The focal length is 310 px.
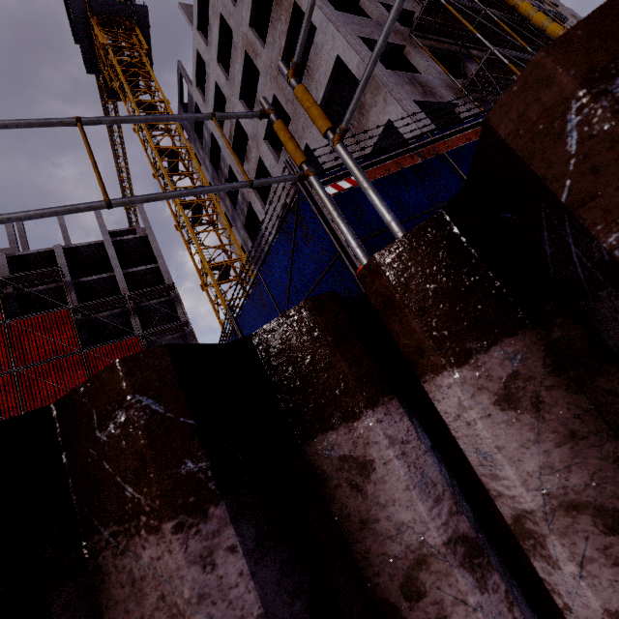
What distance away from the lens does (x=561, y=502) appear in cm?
65

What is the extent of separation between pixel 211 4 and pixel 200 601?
2900 cm

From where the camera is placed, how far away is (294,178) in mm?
1621

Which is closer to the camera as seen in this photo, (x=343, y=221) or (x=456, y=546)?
(x=456, y=546)

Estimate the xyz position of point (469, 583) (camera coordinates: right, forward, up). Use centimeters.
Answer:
(36, 70, -62)

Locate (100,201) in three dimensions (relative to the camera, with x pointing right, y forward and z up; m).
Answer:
(-0.83, 1.23, 0.43)

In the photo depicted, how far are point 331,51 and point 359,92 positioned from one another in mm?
15328

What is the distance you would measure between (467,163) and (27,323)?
103ft

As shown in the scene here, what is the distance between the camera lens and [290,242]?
183 inches

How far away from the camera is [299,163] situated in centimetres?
168

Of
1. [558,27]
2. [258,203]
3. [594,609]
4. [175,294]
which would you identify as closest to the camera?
[594,609]

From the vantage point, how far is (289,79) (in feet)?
5.37

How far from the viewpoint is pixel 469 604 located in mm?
688

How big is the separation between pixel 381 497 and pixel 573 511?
39 centimetres

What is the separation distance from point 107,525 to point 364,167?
3865 mm

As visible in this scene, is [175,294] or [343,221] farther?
[175,294]

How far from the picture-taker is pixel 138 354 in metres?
0.70

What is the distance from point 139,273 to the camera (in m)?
31.0

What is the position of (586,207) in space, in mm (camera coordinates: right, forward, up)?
(412, 460, 152)

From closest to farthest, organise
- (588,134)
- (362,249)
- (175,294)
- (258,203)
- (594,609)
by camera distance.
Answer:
(588,134) → (594,609) → (362,249) → (258,203) → (175,294)

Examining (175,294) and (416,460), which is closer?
(416,460)

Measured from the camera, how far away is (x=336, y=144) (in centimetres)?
149

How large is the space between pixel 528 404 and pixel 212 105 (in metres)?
30.1
